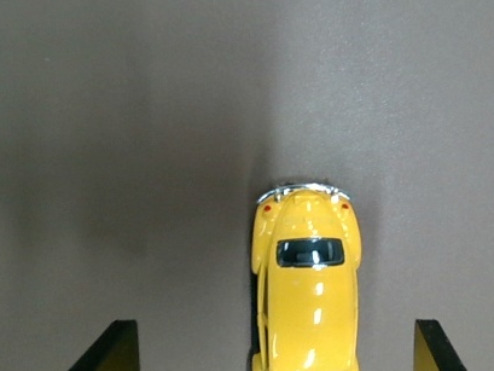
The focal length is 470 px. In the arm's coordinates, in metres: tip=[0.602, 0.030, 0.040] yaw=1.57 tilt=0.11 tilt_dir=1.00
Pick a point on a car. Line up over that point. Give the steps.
Car: at (306, 324)
Going straight down, the gripper lands at: (276, 318)
Offset right in the image ≈ 0.011 m
Offset up in the image ≈ -0.001 m
Image right, in the arm's axes = (cos(yaw), sin(yaw)) = (cos(1.57), sin(1.57)) = (0.001, 1.000)
Image up, in the arm's axes = (-sin(yaw), cos(yaw)) = (-1.000, 0.001)
Move = offset right × image right + offset up × image up = 0.011 × (0.001, 1.000) + (-0.001) × (-1.000, 0.001) = (0.001, 0.011) m
Goal = tip + move = (0.602, 0.030) + (0.001, 0.011) = (0.603, 0.041) m
Distance to move = √(0.001² + 0.011²) = 0.011 m
Lined up before moving (within 0.02 m)? 0.011 < 0.02, so yes
